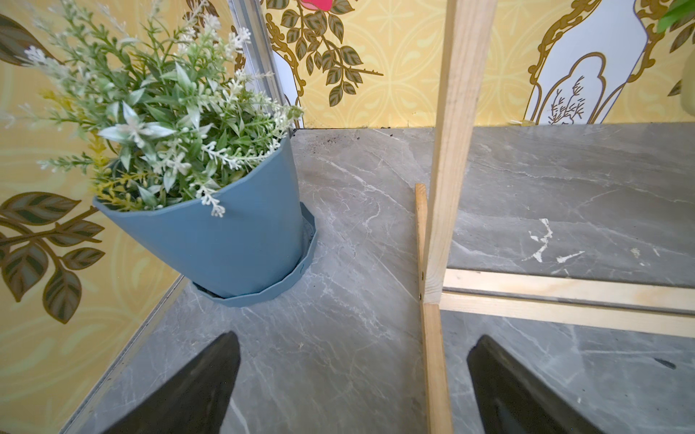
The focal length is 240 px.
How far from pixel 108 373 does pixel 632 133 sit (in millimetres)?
713

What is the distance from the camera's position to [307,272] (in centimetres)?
24.6

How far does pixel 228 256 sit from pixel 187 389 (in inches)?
4.34

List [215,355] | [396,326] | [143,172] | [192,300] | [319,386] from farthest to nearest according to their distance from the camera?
1. [192,300]
2. [396,326]
3. [319,386]
4. [143,172]
5. [215,355]

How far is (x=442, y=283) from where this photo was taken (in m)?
0.17

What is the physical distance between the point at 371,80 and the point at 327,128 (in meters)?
0.13

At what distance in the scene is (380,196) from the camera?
1.045 ft

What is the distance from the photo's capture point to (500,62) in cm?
39.0

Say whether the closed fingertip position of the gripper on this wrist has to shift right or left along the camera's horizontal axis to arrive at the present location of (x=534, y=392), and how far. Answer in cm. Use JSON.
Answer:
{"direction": "right", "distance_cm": 5.3}

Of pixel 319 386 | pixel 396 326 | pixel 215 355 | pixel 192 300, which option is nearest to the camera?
pixel 215 355

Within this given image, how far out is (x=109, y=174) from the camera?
15.2 cm

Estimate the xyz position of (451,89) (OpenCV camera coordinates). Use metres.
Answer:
(0.039, -0.043, 0.092)

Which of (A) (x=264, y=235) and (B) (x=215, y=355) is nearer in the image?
(B) (x=215, y=355)

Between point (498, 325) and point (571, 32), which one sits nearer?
point (498, 325)

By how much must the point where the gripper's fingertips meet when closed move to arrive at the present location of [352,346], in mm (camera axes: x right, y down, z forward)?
(2, 50, 96)

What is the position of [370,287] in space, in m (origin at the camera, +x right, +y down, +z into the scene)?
(0.020, 0.067, 0.226)

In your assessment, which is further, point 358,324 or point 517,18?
point 517,18

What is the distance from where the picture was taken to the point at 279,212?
187 mm

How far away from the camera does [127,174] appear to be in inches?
5.83

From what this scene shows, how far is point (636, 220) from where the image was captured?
0.25m

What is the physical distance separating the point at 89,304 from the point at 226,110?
0.23 meters

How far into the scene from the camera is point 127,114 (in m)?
0.14

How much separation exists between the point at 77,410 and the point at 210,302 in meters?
0.14

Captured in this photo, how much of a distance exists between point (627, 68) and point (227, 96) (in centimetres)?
55.6

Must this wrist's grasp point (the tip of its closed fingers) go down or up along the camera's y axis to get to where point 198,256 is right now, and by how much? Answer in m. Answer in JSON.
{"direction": "up", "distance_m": 0.021}

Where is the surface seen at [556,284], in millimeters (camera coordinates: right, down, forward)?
(154, 52, 180)

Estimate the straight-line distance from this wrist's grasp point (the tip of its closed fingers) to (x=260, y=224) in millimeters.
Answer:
109
